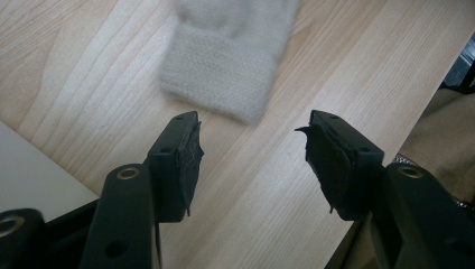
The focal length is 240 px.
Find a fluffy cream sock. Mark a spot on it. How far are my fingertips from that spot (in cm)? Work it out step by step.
Where the fingertips would meet: at (248, 124), depth ≈ 10.8 cm
Fluffy cream sock: at (226, 48), depth ≈ 17.1 cm
Ahead = object depth − fingertip depth = 17.1 − 10.8 = 6.3 cm
Right of the fingertips ≈ -1.2 cm
Down from the fingertips ≈ -5.6 cm
Distance = √(ahead² + right² + down²) = √(6.3² + (-1.2)² + (-5.6)²) = 8.5 cm
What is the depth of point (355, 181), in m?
0.078
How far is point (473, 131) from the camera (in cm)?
21.4
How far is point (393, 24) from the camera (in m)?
0.213
